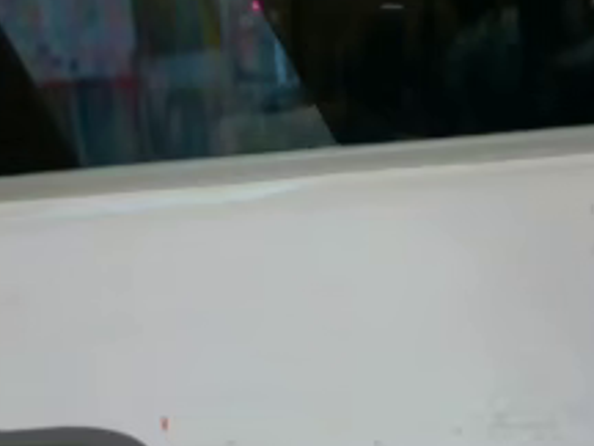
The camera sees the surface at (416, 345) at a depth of 27.7 in.
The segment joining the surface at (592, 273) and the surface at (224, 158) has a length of 12.0 in.
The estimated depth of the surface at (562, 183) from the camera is 26.3 in.
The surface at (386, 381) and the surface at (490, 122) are 8.7 in apart.
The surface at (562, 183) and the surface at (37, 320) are 16.8 in apart.
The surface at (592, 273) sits 26.7 in from the camera.
